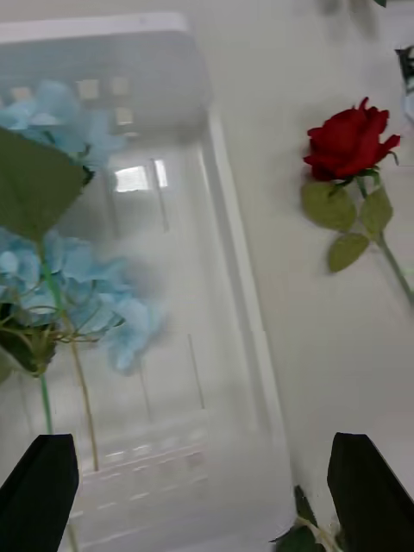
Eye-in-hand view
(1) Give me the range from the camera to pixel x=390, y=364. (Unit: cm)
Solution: Around 37.4 cm
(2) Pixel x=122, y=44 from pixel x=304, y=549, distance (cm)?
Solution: Around 48.4 cm
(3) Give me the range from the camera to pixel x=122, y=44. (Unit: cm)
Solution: Around 23.7 cm
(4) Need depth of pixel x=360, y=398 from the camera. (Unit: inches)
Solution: Around 14.5 in
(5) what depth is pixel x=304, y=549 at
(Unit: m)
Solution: Around 0.342 m
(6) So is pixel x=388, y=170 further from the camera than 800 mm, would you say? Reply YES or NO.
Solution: NO
